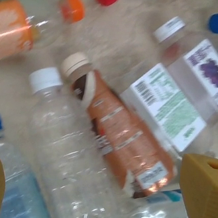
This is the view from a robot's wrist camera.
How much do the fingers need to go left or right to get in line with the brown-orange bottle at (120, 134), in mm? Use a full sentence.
Taken left-right from the claw, the brown-orange bottle at (120, 134) is located 31 mm to the right.

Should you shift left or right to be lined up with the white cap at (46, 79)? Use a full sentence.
To line up with the white cap at (46, 79), the gripper must shift left.

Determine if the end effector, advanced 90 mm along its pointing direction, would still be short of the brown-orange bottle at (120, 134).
Yep.

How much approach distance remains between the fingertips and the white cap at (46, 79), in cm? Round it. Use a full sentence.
Along the tool axis, the white cap at (46, 79) sits beyond the tool tip by 16 cm.

